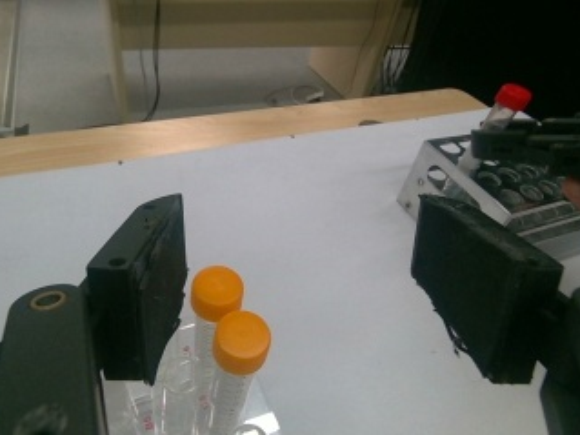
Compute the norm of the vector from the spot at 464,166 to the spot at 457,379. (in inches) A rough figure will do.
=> 7 inches
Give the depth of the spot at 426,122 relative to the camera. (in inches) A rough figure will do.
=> 22 inches
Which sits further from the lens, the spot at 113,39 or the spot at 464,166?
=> the spot at 113,39
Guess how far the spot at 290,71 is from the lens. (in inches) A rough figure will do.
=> 90 inches
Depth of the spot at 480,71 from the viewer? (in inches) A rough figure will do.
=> 54 inches
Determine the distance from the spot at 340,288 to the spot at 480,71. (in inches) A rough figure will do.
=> 52 inches
